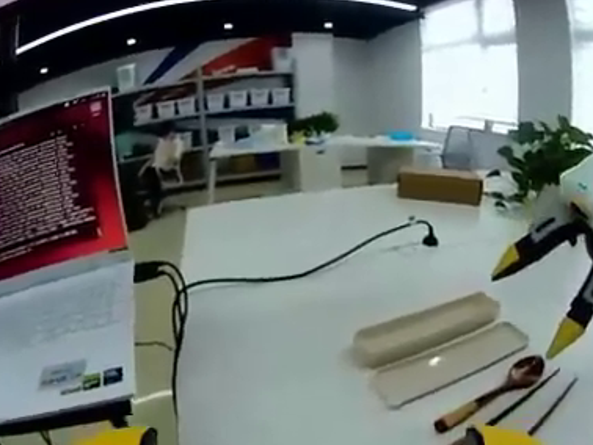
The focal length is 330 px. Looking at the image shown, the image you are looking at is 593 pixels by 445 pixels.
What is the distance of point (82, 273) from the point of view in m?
0.368

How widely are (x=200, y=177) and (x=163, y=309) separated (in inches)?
119.33

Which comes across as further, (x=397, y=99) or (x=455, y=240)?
(x=397, y=99)

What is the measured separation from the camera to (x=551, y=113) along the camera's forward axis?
209.2 centimetres

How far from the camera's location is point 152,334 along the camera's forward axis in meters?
1.556

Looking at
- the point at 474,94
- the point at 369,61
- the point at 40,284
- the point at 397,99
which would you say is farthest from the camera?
the point at 369,61

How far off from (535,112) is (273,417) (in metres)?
3.089

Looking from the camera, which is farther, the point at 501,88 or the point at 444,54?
the point at 444,54

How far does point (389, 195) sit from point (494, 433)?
39.75 inches

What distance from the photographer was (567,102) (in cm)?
191.2

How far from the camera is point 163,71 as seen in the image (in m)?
4.313

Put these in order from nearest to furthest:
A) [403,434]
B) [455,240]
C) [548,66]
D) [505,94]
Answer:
[403,434]
[455,240]
[548,66]
[505,94]

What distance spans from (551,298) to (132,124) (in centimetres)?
502.3

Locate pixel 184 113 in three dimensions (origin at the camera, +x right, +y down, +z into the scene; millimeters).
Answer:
(-1618, -1611, 4479)

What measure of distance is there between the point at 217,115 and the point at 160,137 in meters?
0.863

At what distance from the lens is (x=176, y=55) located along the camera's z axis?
4302mm

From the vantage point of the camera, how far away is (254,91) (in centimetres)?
461.6

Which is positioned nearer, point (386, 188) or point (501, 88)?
point (386, 188)

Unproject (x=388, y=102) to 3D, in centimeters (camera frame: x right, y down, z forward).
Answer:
(128.5, -180.0, 456.6)

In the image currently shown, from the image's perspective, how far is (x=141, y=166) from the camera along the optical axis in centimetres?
413.3

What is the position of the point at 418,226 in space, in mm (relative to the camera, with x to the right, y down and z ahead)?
(287, 4, 759)

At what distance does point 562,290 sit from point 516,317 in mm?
155

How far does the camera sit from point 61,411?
172mm
